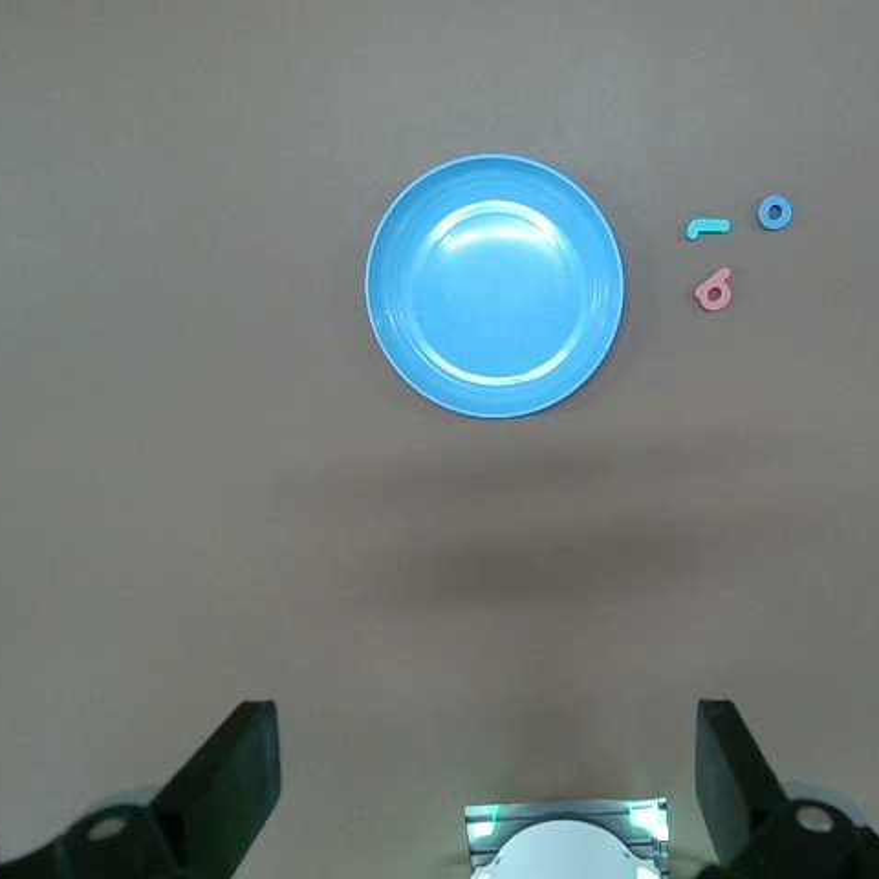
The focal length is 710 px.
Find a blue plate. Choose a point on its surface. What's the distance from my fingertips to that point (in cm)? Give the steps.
Where the fingertips would meet: pixel (490, 715), depth ≈ 16.4 cm
Blue plate: pixel (495, 266), depth ≈ 55.7 cm
Forward = object depth - fingertip depth = 55.7 - 16.4 = 39.3 cm
Right of the fingertips ≈ -2.1 cm
Down from the fingertips ≈ -20.4 cm
Total distance = √(forward² + right² + down²) = √(39.3² + (-2.1)² + (-20.4)²) = 44.3 cm
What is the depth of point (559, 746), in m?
0.661
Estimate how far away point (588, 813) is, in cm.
67.9
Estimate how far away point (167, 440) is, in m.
0.598
